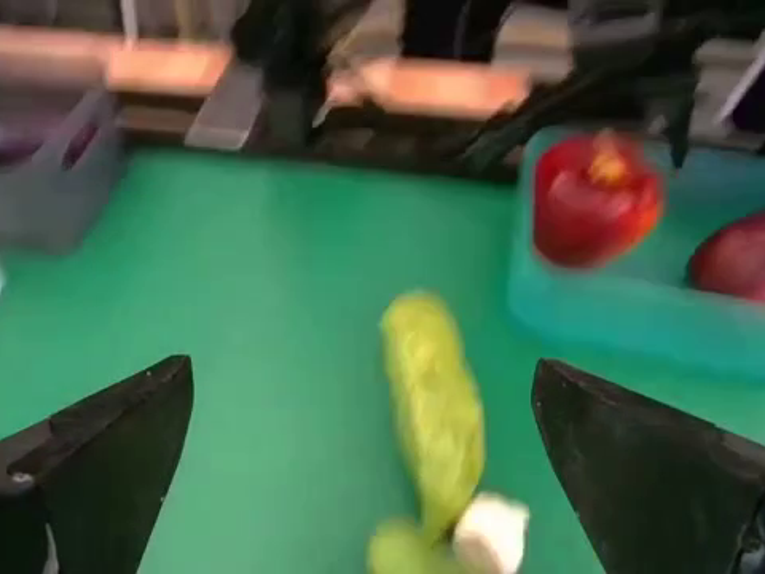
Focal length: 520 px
> Sideways, where's the apple at x=596, y=200 compared to the fingertips?
a. 14.5 centimetres left b. 14.5 centimetres right
b. 14.5 centimetres right
> What's the along-axis gap between the gripper tips and the apple at x=596, y=200?
a. 19.1 centimetres b. 10.7 centimetres
a. 19.1 centimetres
